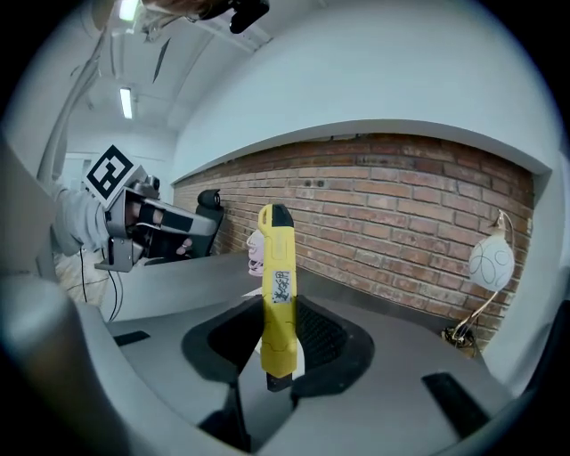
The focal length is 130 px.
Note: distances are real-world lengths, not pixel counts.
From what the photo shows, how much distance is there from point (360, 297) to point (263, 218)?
1.821 ft

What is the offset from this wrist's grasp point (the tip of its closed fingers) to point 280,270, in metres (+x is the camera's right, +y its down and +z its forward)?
(0.006, -0.020, 0.000)

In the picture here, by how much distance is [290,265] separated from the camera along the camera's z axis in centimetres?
10.8

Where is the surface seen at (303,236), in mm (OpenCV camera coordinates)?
(111, 34, 692)

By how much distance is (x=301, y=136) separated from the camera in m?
0.583

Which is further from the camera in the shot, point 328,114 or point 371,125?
point 328,114

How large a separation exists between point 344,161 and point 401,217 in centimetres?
34.2

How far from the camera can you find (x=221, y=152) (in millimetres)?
984

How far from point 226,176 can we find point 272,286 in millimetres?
1318

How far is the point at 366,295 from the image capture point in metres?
0.478

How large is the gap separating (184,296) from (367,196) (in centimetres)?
75.9

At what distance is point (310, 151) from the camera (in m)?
0.644

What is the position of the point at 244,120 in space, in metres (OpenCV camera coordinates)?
(-0.267, -0.780, 0.784)

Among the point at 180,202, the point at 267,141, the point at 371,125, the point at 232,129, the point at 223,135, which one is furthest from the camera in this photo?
the point at 180,202

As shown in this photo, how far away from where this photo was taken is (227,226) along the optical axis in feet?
3.849

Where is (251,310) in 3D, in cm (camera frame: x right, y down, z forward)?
(-2.1, 5.7, 8.6)

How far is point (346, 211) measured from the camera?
553 millimetres

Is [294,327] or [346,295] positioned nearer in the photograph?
[294,327]

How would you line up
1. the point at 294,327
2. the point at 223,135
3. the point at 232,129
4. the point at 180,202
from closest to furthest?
the point at 294,327
the point at 232,129
the point at 223,135
the point at 180,202

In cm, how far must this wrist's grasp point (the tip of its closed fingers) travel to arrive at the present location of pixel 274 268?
2.2

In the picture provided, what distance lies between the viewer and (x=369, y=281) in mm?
492

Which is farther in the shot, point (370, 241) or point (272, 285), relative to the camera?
point (370, 241)

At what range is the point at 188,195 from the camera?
2.075 meters

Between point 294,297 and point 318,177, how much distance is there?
63.6cm

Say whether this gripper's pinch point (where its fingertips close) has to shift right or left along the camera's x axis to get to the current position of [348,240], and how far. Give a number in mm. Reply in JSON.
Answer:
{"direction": "right", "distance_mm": 297}

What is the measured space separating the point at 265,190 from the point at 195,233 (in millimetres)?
741

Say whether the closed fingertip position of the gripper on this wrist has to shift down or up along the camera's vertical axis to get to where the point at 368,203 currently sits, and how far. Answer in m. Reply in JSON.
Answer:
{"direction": "up", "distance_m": 0.162}
